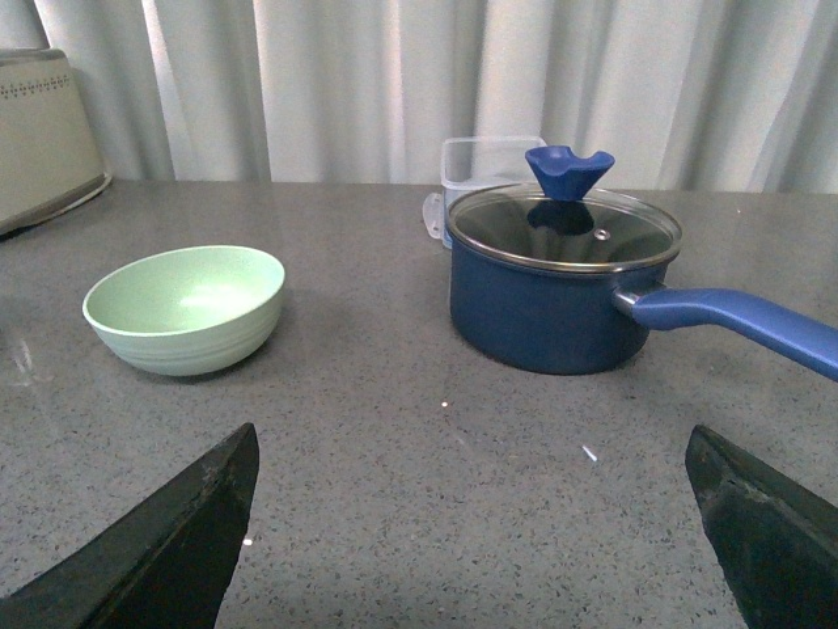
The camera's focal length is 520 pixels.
<question>If the camera were centred on the long blue handle at <799, 337> and should pan to centre the dark blue saucepan at <559, 291>, which pan direction would be an error, right or left?</question>
<answer>right</answer>
<question>A gripper heading camera-left to come level with the dark blue saucepan at <559, 291> halts here. Which error is this, overshot or stopped short?</question>
<answer>overshot</answer>
<question>Does the right side of the frame lie nearer to the long blue handle at <799, 337> than the left side does?</question>
<answer>yes</answer>
